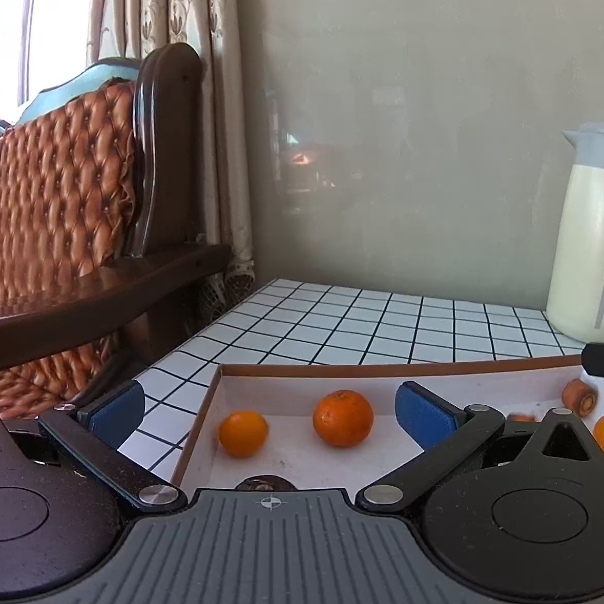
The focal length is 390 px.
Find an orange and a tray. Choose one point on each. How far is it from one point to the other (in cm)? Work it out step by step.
Orange: at (344, 415), depth ≈ 24.9 cm
Tray: at (284, 394), depth ≈ 28.4 cm
Offset across the image ≈ 4.0 cm
Depth offset = 28.4 - 24.9 = 3.5 cm
Total distance = √(offset across the image² + depth offset²) = √(4.0² + 3.5²) = 5.3 cm
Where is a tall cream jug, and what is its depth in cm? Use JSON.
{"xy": [600, 246], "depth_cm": 32.9}
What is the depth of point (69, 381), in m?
0.581
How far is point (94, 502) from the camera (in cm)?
5.5
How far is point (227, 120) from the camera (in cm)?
58.7
